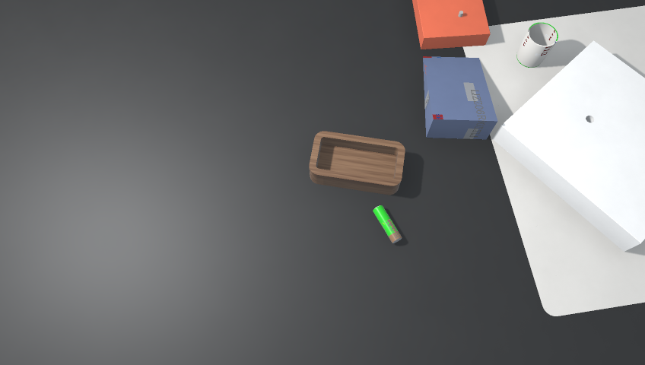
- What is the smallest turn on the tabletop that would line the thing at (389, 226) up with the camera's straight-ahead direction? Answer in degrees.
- ~27 degrees
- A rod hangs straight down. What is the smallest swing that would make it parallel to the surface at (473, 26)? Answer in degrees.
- ~90 degrees
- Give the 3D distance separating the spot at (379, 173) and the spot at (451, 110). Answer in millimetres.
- ~127 millimetres
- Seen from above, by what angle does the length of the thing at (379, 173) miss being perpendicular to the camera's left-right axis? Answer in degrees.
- ~79 degrees
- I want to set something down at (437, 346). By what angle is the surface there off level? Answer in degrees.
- ~0 degrees
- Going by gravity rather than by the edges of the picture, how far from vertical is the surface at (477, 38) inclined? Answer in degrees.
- ~1 degree
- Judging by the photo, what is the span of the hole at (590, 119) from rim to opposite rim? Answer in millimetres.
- ~11 millimetres
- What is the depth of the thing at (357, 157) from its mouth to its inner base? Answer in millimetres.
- ~23 millimetres
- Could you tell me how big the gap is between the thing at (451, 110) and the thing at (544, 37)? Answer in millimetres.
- ~56 millimetres
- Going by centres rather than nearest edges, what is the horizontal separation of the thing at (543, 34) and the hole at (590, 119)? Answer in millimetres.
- ~135 millimetres
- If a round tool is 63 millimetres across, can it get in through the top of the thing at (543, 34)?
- No
